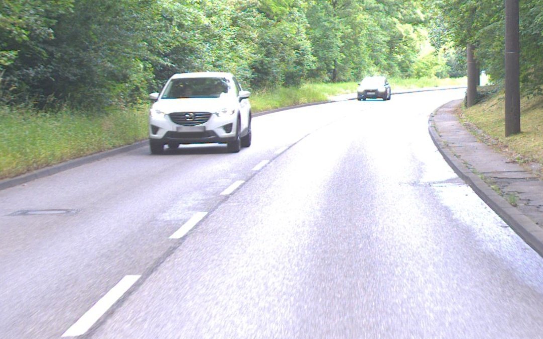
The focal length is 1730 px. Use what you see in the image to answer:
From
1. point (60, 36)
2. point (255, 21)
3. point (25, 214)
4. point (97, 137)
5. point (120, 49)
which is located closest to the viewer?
point (25, 214)

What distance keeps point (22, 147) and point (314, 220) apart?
864 cm

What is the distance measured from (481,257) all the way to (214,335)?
15.9 ft

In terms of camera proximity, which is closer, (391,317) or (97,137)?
(391,317)

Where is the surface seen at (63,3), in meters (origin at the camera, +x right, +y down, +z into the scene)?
(-4.57, -3.63, 38.03)

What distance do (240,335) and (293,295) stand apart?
6.09 ft

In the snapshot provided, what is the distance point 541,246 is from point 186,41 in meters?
40.3

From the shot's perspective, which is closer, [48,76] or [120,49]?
[48,76]

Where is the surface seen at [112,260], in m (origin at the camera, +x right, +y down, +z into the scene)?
(-1.34, 0.76, 14.65)

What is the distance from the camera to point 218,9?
5596 centimetres

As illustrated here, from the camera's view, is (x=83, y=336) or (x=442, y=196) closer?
(x=83, y=336)

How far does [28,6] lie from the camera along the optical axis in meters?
32.1

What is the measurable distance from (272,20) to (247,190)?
54688 millimetres

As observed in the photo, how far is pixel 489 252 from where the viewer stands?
1521 cm

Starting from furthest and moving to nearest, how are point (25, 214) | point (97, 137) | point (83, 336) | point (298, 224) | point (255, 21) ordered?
point (255, 21), point (97, 137), point (25, 214), point (298, 224), point (83, 336)

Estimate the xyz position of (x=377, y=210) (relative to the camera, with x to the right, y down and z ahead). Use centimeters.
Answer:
(122, 47, 1997)

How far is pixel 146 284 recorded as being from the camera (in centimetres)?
1291

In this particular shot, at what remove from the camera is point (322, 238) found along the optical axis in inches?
654

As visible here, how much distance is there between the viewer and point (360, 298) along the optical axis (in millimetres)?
12058

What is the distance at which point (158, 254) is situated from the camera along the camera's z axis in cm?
1502

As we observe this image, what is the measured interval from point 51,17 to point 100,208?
1135cm

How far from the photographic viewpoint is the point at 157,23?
4546 cm

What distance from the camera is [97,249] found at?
15.6m
